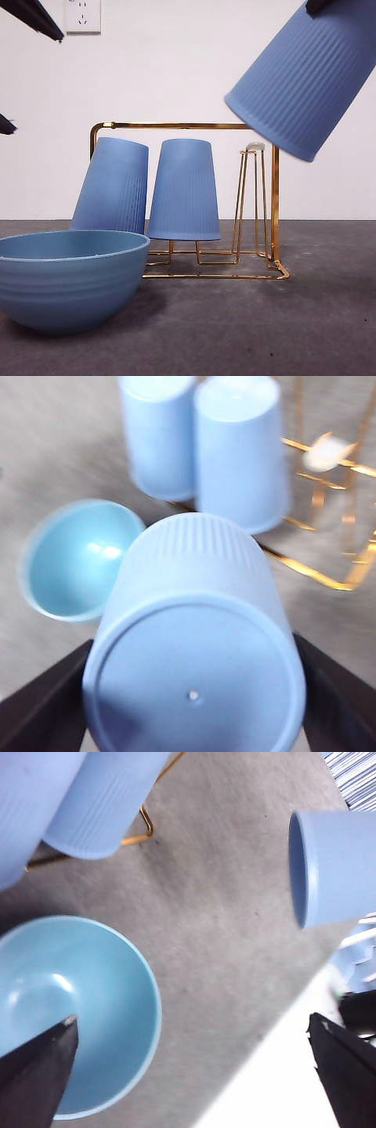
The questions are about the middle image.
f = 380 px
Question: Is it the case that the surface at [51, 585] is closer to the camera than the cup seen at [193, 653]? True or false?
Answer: false

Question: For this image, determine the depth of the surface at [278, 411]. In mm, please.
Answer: 256 mm

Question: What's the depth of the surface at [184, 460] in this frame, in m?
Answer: 0.323 m

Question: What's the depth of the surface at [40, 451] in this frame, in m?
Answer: 0.509 m

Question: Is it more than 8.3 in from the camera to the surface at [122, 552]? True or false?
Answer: true

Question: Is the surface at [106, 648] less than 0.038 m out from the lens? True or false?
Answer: false

